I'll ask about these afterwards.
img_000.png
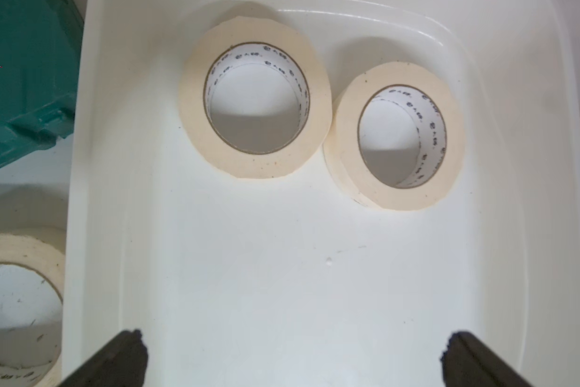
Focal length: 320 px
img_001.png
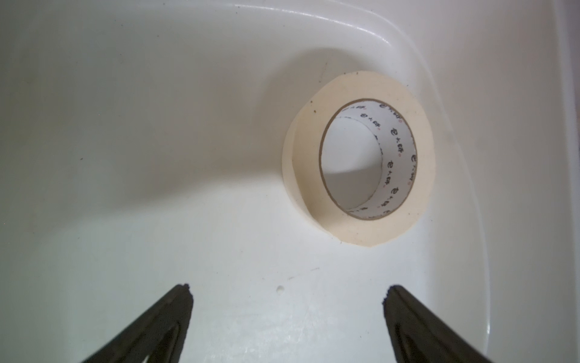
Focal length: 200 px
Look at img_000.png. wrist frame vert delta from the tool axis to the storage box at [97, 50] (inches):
2.6 up
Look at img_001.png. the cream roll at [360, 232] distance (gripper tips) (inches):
2.8
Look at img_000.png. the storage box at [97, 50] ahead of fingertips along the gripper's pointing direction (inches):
4.6
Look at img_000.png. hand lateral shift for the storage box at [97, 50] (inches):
4.2 left
